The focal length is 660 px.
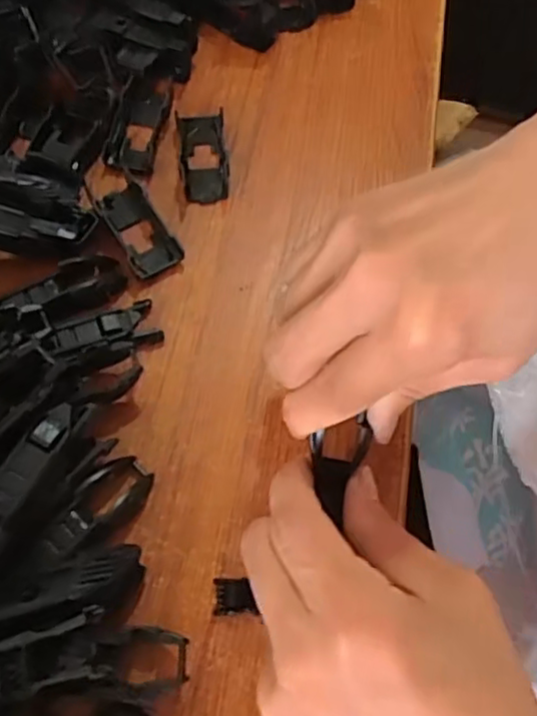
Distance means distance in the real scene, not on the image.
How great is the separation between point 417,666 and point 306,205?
20.5 cm

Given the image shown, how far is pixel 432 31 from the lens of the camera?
361 millimetres

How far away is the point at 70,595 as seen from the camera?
0.715 feet

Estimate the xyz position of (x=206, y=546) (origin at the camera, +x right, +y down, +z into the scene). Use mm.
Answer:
(-22, 68, 249)

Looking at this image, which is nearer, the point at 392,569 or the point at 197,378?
the point at 392,569

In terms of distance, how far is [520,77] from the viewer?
96.0 cm

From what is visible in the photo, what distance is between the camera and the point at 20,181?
0.895 ft

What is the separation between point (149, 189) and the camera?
30.9cm

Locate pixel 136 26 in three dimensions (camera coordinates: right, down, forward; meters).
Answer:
(-0.069, -0.173, 0.327)

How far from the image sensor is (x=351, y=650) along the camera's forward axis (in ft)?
0.566

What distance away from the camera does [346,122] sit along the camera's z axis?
0.330 m

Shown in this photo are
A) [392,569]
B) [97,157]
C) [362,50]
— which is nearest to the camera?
[392,569]

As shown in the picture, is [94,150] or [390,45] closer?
[94,150]

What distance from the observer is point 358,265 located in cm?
17.7

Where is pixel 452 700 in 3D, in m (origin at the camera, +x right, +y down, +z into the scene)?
(0.046, 0.085, 0.174)

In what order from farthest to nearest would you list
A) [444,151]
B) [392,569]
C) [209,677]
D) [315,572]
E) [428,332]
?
1. [444,151]
2. [209,677]
3. [392,569]
4. [315,572]
5. [428,332]

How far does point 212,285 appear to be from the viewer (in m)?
0.291

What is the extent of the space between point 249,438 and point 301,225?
4.15 inches

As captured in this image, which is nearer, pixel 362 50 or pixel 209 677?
pixel 209 677

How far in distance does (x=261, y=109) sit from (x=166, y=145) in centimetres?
5.4

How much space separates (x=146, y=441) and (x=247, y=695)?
0.310 ft

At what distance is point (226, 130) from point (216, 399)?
0.144m

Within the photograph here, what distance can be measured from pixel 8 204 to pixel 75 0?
133mm
